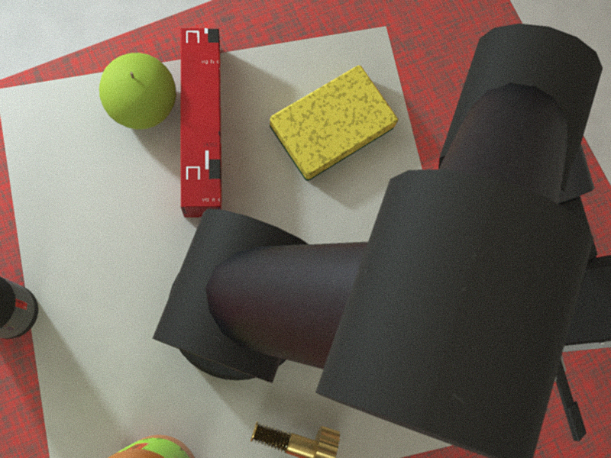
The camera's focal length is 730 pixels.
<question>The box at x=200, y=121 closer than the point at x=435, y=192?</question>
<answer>No.</answer>
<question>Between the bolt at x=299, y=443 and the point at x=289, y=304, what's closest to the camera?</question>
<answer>The point at x=289, y=304.</answer>
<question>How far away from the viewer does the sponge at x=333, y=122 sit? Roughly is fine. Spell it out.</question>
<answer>Seventy-five centimetres.</answer>
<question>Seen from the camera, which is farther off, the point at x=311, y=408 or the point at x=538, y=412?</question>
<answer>The point at x=311, y=408.</answer>
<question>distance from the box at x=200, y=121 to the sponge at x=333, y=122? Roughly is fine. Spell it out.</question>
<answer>Thirteen centimetres.</answer>
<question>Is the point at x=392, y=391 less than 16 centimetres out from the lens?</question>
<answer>No.</answer>
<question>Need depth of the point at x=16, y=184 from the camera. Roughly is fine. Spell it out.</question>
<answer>Seventy-three centimetres.</answer>
